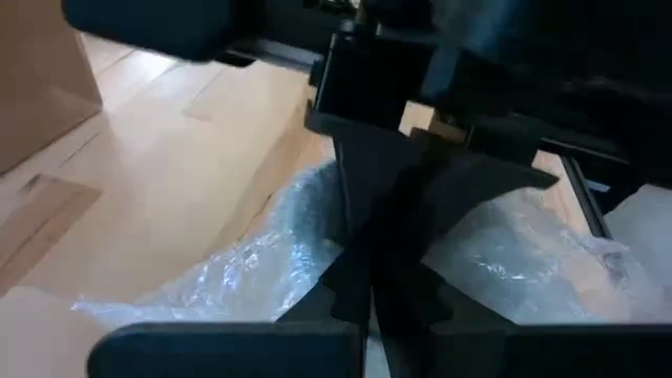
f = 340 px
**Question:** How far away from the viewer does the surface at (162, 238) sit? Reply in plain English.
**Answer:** It's 21.6 centimeters away.

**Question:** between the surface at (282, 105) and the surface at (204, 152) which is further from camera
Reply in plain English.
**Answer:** That's the surface at (282, 105).

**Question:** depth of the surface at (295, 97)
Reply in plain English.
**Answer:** The surface at (295, 97) sits about 35.1 centimeters away.

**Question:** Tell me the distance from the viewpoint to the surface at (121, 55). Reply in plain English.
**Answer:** Estimated at 33.9 centimeters.

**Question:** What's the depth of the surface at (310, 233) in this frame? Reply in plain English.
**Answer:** Looks like 13.9 centimeters.

